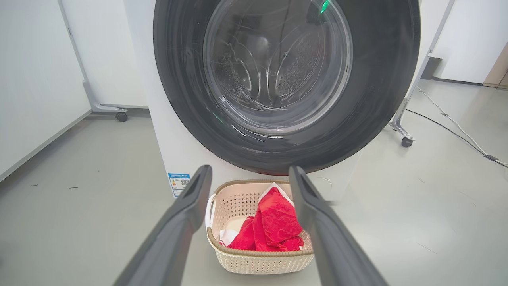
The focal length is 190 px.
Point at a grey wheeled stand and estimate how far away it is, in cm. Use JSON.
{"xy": [97, 108], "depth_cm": 112.5}
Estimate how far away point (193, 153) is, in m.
0.547
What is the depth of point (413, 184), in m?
0.830
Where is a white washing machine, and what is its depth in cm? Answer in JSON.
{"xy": [278, 76], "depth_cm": 45.3}
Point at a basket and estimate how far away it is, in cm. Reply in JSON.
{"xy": [231, 203], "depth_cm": 59.1}
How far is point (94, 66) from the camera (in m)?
1.014
